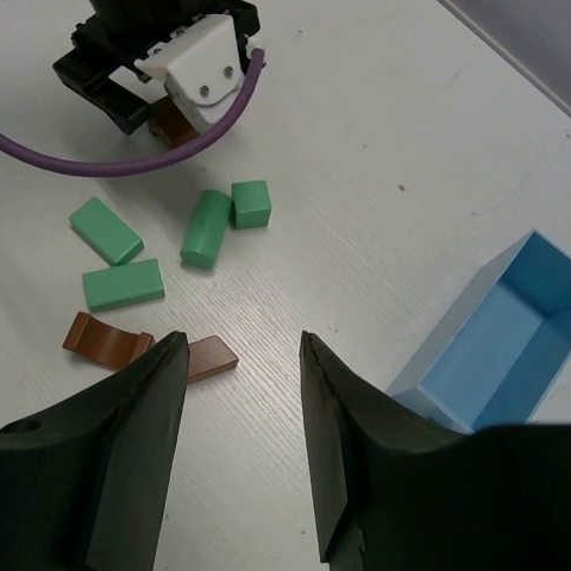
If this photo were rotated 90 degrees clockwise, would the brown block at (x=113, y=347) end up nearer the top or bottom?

top

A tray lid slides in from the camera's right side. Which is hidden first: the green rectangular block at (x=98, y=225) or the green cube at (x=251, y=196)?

the green cube

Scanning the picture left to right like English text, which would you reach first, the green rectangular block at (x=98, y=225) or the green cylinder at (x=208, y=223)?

the green rectangular block

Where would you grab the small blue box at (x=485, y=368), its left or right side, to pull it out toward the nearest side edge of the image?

right

